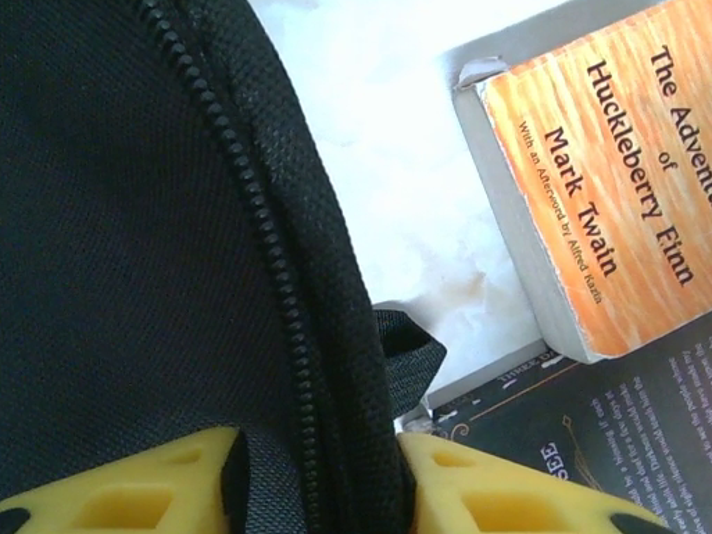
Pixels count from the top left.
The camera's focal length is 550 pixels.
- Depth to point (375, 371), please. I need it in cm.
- About 7.6 cm.
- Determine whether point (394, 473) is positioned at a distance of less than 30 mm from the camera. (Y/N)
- N.
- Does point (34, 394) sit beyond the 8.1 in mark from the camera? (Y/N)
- N.
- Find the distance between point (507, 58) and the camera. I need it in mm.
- About 208 mm.
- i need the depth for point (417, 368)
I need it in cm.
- About 19.9 cm.
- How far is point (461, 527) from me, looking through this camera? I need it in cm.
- About 6.3 cm.
